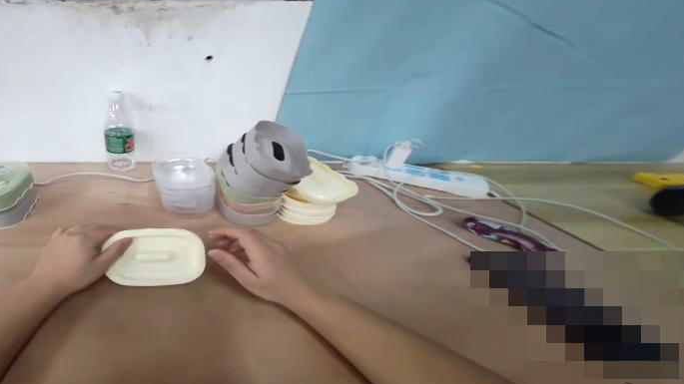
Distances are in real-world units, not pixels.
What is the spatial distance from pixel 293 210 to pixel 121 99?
410 millimetres

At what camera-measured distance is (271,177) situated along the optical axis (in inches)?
17.57

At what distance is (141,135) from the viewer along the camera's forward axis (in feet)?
1.917

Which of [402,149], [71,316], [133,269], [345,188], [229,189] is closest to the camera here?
[71,316]

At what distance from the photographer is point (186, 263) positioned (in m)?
0.384

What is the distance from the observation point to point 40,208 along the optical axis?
401 millimetres

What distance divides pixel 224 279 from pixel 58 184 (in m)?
0.406

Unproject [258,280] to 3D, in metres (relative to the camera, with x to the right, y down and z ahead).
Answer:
(-0.080, 0.132, 0.374)

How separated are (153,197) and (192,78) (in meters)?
0.319

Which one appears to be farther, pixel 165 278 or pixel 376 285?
pixel 376 285

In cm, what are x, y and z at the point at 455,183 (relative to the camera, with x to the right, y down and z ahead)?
(19.7, -2.4, 86.3)

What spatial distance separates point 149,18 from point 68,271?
1.786 ft

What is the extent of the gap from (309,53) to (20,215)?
25.61 inches

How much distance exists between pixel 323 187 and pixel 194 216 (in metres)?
0.217

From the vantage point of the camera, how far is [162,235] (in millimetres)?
375

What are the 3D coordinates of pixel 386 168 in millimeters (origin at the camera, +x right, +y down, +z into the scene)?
(85, -67, 838)

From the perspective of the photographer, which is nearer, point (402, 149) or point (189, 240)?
point (189, 240)

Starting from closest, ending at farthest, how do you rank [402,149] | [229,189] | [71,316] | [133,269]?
1. [71,316]
2. [133,269]
3. [229,189]
4. [402,149]

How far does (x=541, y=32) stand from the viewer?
2.636 feet

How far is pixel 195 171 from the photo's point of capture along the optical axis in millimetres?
524

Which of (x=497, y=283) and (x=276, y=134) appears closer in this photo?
(x=276, y=134)

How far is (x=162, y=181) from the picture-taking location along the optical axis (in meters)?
0.489

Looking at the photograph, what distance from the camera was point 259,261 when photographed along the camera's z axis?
370mm
